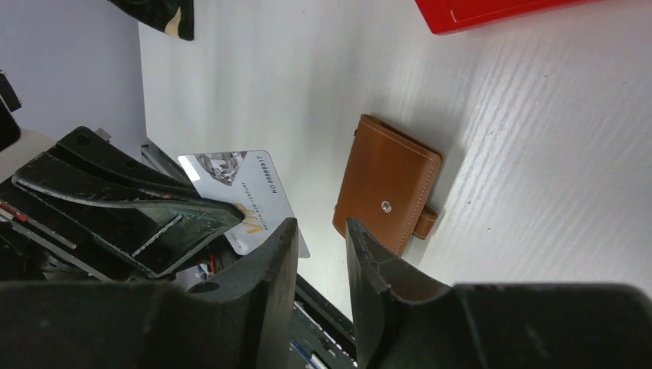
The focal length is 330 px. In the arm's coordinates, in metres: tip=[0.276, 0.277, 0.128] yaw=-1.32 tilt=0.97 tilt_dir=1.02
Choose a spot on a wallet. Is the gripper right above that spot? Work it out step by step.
Wallet: at (394, 164)
Going straight down, the gripper lands at: (431, 184)
Error right in the image ≈ -0.029 m
Error up in the image ≈ 0.009 m
Image right, in the arm's axes = (cos(yaw), sin(yaw)) = (cos(-1.32), sin(-1.32)) = (0.248, -0.969)
Image up, in the arm's axes = (-sin(yaw), cos(yaw)) = (0.969, 0.248)
Move = error right · image right + error up · image up = -0.029 · (0.248, -0.969) + 0.009 · (0.969, 0.248) = (0.002, 0.030) m
Target = tip + move = (0.276, 0.277) + (0.002, 0.030) = (0.278, 0.307) m
Length of the move = √(0.002² + 0.030²) = 0.030 m
Lined up (within 0.02 m)? 0.030 ≥ 0.02, so no
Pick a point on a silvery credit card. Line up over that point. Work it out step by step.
Silvery credit card: at (234, 177)
Going straight down, the gripper lands at: (431, 184)
Error right in the image ≈ -0.054 m
Error up in the image ≈ 0.014 m
Image right, in the arm's axes = (cos(yaw), sin(yaw)) = (cos(-1.32), sin(-1.32)) = (0.248, -0.969)
Image up, in the arm's axes = (-sin(yaw), cos(yaw)) = (0.969, 0.248)
Move = error right · image right + error up · image up = -0.054 · (0.248, -0.969) + 0.014 · (0.969, 0.248) = (0.000, 0.056) m
Target = tip + move = (0.276, 0.277) + (0.000, 0.056) = (0.276, 0.333) m
Length of the move = √(0.000² + 0.056²) = 0.056 m
Lined up already (within 0.02 m)? 0.056 ≥ 0.02, so no
